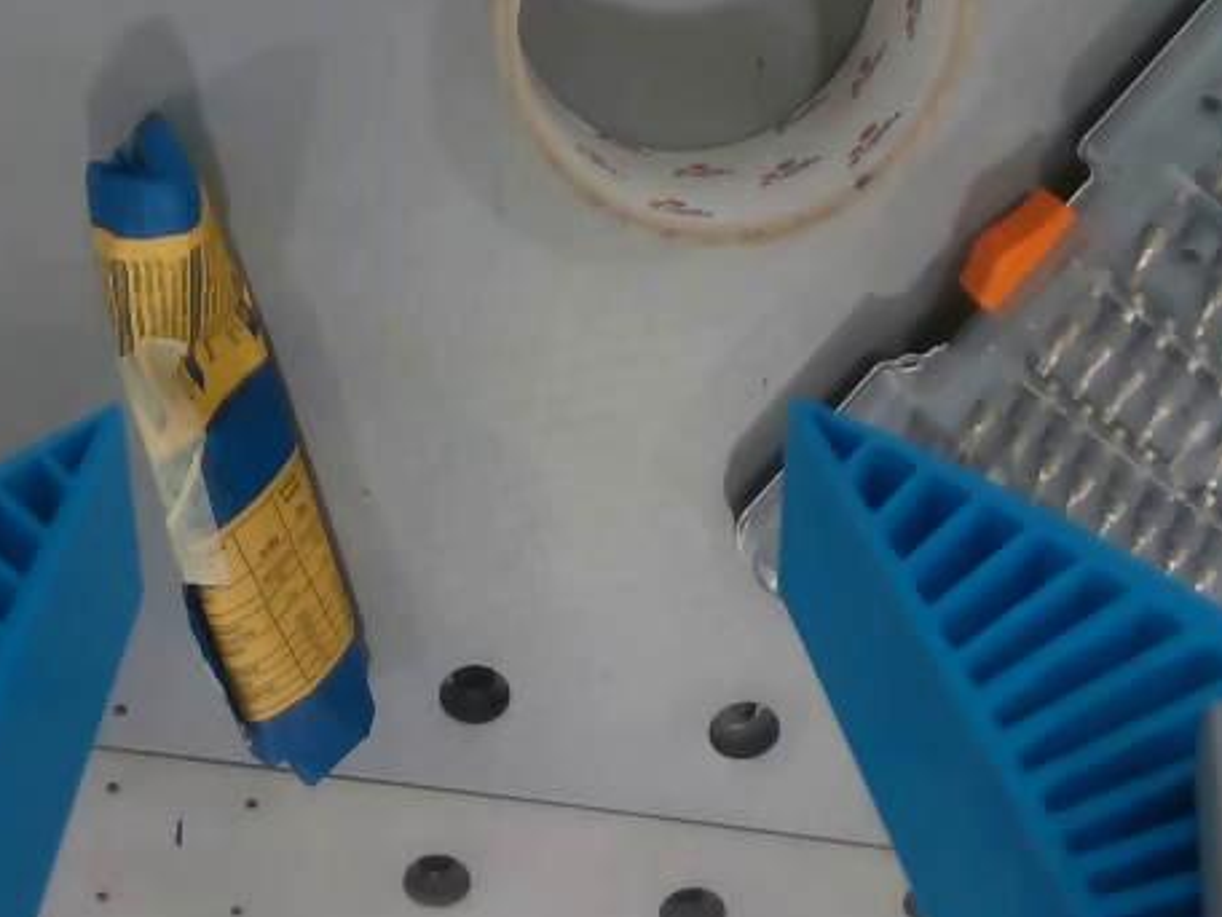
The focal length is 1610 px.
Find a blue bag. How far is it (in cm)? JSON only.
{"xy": [226, 481], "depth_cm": 34.9}
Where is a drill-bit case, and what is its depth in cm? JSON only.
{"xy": [1116, 368], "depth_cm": 35.6}
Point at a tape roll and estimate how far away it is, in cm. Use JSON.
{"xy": [735, 6], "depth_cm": 33.9}
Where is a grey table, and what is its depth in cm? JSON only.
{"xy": [472, 368], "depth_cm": 37.3}
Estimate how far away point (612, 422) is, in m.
0.380
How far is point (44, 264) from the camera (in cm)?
36.2
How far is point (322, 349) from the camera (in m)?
0.371
